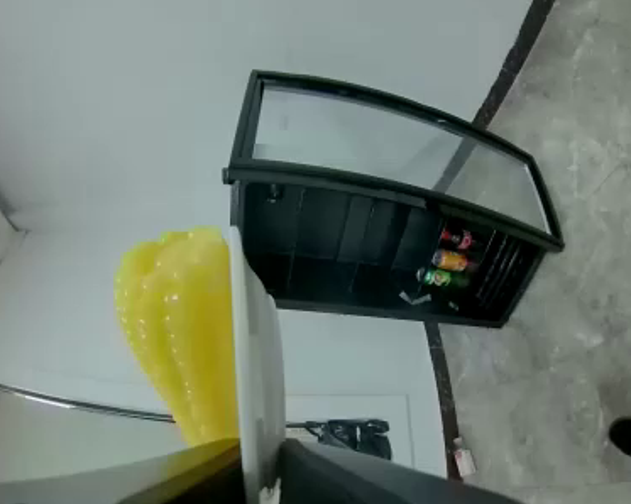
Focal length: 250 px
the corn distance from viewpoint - 0.091 m
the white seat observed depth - not visible
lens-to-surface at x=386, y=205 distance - 0.971 m
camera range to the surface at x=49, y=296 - 0.928 m
